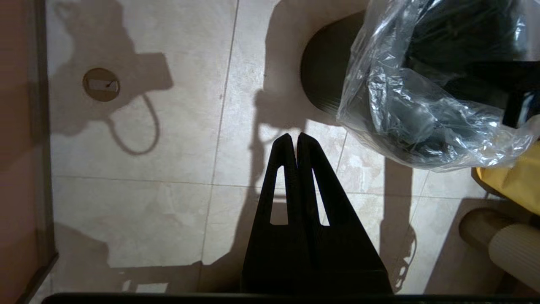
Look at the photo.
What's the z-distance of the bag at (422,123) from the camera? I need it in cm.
34.6 cm
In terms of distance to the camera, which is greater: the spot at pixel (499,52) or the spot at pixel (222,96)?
the spot at pixel (222,96)
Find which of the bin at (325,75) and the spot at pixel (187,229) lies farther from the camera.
the spot at pixel (187,229)
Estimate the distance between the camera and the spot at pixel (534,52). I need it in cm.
36.0 cm
